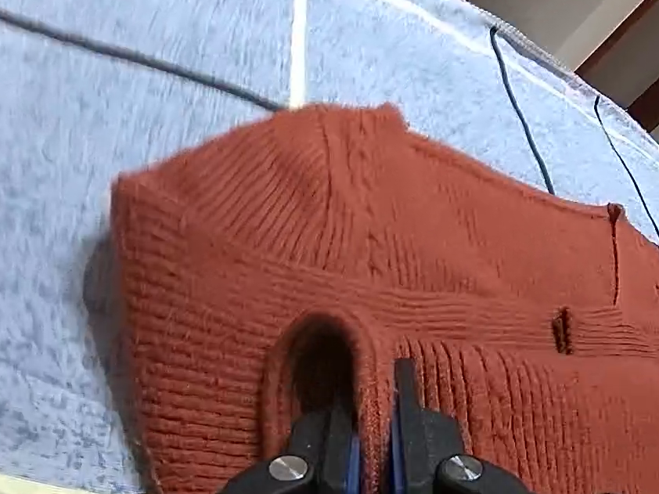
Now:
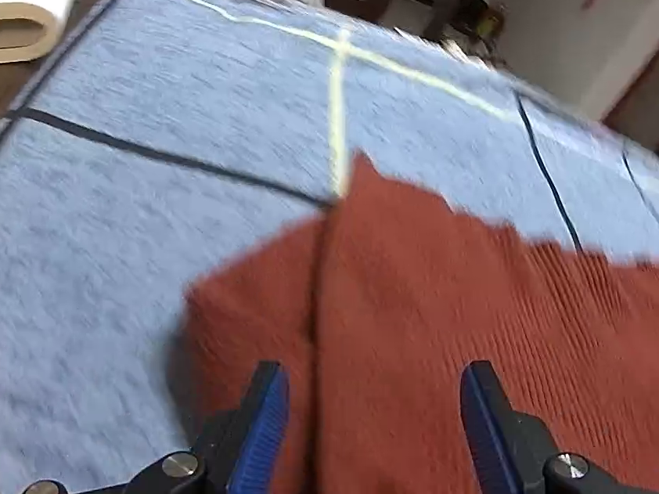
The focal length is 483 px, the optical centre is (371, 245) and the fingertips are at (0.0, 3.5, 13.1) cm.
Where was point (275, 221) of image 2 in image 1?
[220, 121]
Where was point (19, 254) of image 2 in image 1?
out of view
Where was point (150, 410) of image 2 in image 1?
[61, 326]
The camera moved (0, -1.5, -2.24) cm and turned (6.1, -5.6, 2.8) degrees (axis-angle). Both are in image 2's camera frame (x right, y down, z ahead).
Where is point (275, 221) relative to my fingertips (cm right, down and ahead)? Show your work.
Match in image 1: (220, 121)
Lens distortion: too large to triangulate
Estimated depth: about 20.4 cm
Right of the camera = (x - centre x) * depth / focal length = (275 - 371) * 20.4 / 483 = -4.1 cm
Down from the camera = (y - centre y) * depth / focal length = (221 - 245) * 20.4 / 483 = -1.0 cm
Offset = (right, down, depth) - fingertips = (-4.1, -1.0, 20.4) - (0.0, 3.5, 13.1) = (-4.1, -4.5, 7.3) cm
If I closed now, would that point be between the fingertips? no
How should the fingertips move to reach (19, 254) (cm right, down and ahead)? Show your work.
Match in image 1: out of view, so can't triangulate
Estimated depth: about 13.7 cm
Right of the camera: about -12.4 cm
Down from the camera: about 0.3 cm
Offset = (right, down, depth) - fingertips = (-12.4, 0.3, 13.7) - (0.0, 3.5, 13.1) = (-12.4, -3.2, 0.6) cm
If I closed now, would that point be between the fingertips? no
